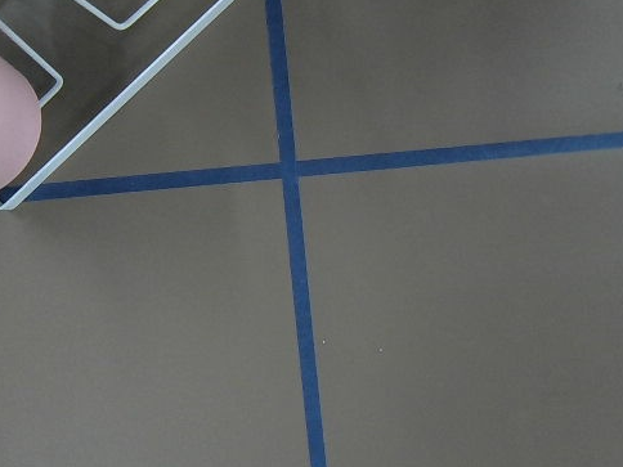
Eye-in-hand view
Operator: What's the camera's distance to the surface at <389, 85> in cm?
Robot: 36.2
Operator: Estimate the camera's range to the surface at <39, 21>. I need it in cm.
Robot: 35.5
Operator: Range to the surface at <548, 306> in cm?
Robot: 36.9
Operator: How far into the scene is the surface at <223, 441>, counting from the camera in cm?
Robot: 36.6
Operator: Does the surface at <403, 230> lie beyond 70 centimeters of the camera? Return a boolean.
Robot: False
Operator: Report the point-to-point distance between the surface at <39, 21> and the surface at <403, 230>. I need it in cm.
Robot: 25.2
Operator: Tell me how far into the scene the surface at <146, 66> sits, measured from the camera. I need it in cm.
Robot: 35.7
